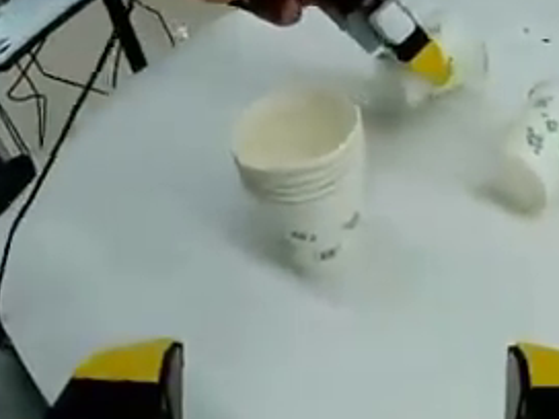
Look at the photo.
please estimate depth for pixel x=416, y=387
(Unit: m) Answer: 0.222 metres.
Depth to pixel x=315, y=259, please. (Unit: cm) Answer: 27.7 centimetres.
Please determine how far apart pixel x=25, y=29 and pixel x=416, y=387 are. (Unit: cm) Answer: 55.9 centimetres.
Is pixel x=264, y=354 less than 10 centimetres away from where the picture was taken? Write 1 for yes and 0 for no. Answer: 0
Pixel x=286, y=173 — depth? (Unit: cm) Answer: 21.3 centimetres.
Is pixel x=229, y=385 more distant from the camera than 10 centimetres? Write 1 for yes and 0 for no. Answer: 1
